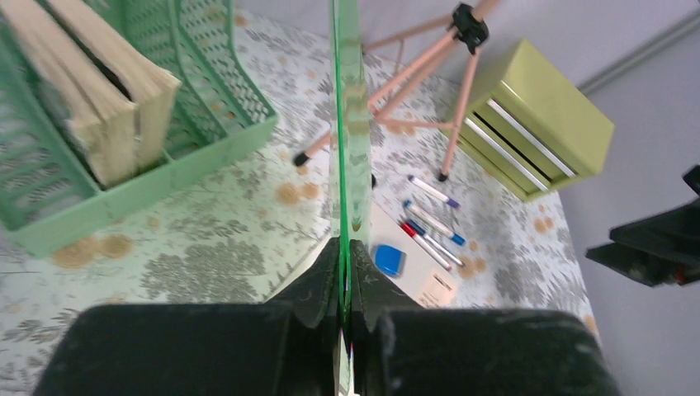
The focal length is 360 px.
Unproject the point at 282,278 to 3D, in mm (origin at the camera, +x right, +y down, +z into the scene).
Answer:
(-100, 111, 516)

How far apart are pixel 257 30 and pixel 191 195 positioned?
0.35 meters

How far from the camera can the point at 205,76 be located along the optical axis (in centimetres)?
57.3

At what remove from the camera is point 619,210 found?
0.81 m

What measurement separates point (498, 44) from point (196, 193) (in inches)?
27.59

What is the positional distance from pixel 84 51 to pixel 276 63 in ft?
1.24

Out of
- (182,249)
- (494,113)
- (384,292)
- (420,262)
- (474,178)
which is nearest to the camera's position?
(384,292)

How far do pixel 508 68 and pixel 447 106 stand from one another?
0.19 meters

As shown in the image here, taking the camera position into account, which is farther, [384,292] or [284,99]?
[284,99]

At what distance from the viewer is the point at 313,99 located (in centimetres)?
66.1

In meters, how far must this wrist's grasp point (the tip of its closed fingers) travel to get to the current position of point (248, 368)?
0.12

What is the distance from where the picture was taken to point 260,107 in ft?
1.73

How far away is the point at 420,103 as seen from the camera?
2.615 feet

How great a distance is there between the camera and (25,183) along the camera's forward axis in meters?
0.42

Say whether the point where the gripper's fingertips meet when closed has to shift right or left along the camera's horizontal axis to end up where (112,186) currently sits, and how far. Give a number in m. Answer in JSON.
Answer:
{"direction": "left", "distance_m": 0.270}

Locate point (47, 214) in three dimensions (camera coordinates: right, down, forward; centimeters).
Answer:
(-36.0, 1.5, 41.5)

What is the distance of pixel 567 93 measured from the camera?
2.314 feet

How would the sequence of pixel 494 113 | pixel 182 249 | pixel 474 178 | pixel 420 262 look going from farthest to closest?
pixel 474 178 > pixel 494 113 > pixel 420 262 > pixel 182 249

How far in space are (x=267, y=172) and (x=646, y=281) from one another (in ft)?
1.76

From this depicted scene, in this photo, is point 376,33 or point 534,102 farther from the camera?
point 376,33

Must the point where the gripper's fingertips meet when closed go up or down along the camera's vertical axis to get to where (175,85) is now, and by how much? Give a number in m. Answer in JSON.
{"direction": "up", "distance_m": 0.129}

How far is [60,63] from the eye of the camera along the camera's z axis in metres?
0.29

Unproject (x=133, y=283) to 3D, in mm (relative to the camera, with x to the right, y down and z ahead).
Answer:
(-268, 100, 431)

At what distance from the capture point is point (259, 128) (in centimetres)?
49.4

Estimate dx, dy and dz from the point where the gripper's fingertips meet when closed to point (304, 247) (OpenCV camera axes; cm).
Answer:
(-7.1, 5.2, 39.8)

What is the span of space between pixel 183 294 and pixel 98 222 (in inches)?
5.17

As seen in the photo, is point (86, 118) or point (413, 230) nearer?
point (86, 118)
